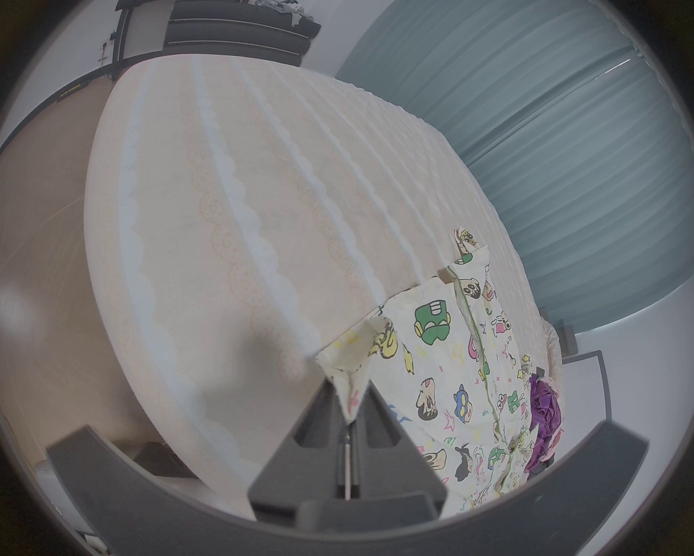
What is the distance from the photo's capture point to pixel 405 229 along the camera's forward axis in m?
0.22

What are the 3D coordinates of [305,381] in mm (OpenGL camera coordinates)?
(-24, -61, -101)

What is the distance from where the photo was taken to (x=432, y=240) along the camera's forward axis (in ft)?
0.82

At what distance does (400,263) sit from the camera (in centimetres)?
19.2

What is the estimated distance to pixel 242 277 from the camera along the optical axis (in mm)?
104

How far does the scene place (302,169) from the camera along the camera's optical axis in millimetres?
164

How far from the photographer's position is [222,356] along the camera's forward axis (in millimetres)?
83

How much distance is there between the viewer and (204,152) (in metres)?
0.11

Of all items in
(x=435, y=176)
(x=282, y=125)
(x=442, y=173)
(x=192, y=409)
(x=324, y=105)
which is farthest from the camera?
(x=442, y=173)

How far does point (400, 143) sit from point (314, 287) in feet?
1.34

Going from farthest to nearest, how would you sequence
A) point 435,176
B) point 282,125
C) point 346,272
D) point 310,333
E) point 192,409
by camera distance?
point 435,176, point 282,125, point 346,272, point 310,333, point 192,409

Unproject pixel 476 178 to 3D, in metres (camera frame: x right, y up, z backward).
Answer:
(0.963, 0.731, -1.113)

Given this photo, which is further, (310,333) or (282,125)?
(282,125)

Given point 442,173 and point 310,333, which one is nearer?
point 310,333

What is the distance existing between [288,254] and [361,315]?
0.07 meters

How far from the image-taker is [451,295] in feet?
0.60

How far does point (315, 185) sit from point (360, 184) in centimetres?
6.5

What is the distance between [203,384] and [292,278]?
3.21 inches

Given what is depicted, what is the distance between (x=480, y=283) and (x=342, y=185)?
0.24 m

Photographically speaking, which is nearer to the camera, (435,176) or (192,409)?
(192,409)

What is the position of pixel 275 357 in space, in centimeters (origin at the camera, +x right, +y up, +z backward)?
(-4.0, -4.5, -9.8)

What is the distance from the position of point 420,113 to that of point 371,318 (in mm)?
1738

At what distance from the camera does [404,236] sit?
0.704 feet
